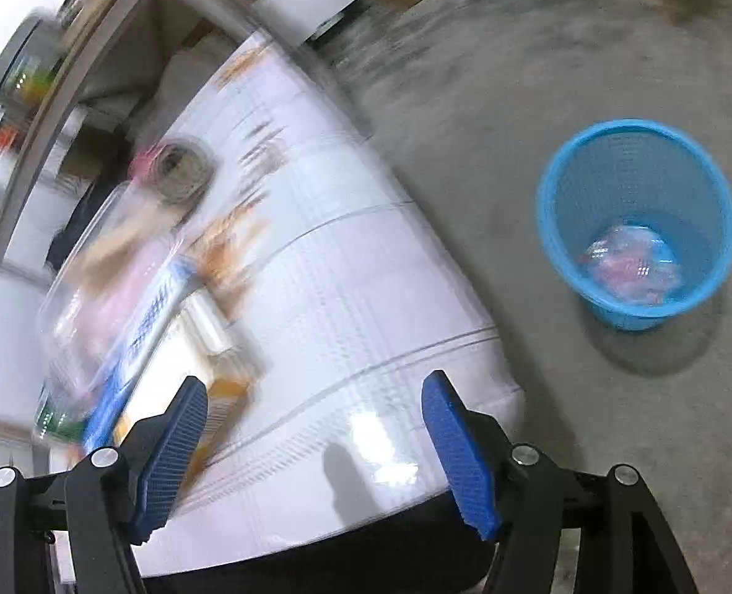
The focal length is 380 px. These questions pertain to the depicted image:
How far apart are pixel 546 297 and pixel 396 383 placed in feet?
1.679

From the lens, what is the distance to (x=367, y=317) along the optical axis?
181mm

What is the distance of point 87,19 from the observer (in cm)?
45.6

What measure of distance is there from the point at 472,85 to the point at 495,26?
0.252 meters

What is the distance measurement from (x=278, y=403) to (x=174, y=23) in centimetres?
175.7

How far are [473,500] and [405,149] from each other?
0.905m

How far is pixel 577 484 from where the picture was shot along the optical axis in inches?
2.89

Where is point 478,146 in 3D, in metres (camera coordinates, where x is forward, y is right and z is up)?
(0.758, 0.252, 0.321)

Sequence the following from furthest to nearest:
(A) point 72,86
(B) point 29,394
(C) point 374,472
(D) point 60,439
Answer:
(B) point 29,394, (A) point 72,86, (D) point 60,439, (C) point 374,472

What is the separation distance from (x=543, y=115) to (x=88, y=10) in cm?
97.3

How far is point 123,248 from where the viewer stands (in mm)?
306

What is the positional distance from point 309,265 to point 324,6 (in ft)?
4.963

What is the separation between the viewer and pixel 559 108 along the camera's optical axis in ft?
2.162

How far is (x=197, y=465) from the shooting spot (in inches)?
8.01

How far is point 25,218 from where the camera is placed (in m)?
1.113

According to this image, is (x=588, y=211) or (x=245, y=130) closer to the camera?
(x=245, y=130)

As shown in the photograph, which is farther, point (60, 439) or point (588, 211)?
point (588, 211)

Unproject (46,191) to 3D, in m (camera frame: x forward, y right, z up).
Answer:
(1.211, -1.407, 0.474)

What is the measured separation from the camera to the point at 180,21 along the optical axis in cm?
117.9

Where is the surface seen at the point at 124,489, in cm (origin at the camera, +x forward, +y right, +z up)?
(6.2, -5.0, -4.3)

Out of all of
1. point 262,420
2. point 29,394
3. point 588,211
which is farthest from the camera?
point 29,394

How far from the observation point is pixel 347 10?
1299 millimetres

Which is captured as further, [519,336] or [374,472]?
[519,336]
